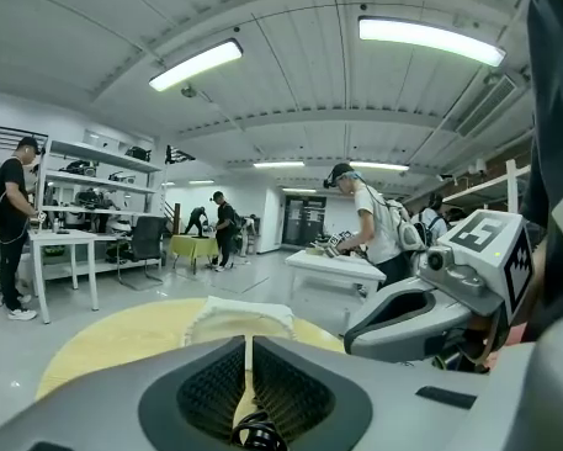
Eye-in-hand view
(1) Say the depth of the spot at (230, 93). No need to be exact.
Solution: 8 ft
(2) I'm trying to figure out how much farther back the spot at (229, 141) is than the spot at (352, 133). Any idea? No need to be exact.
Solution: 2 ft
(3) Say whether the spot at (266, 116) sits closer to the lens than the spot at (219, 143) does.
Solution: yep
(4) How far is the spot at (258, 112) from where the picture was taken? No need to be exact.
Solution: 10 ft
(5) what is distance of the spot at (228, 285) to the camera
No need to be exact.
Solution: 9 ft
(6) What is the true 3D distance from the spot at (258, 112) to the spot at (219, 143)? No need to be exact.
Solution: 5 ft
